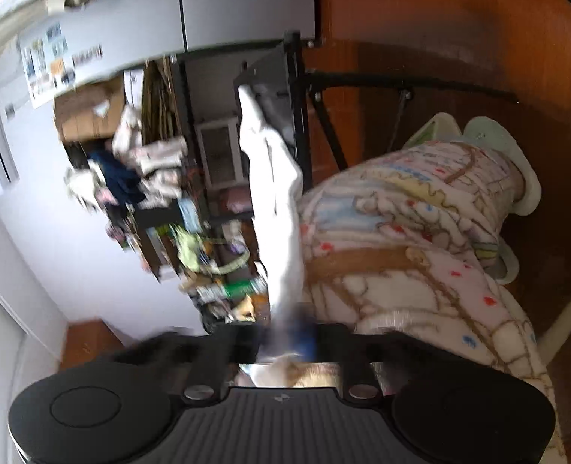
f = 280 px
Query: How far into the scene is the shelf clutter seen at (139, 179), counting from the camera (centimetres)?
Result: Depth: 118.6 centimetres.
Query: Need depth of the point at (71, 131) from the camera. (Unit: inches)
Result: I'd say 41.8 inches.
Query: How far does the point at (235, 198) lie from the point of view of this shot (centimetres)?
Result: Looks like 174.7 centimetres.
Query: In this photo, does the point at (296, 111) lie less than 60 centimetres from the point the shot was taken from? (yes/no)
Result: Yes
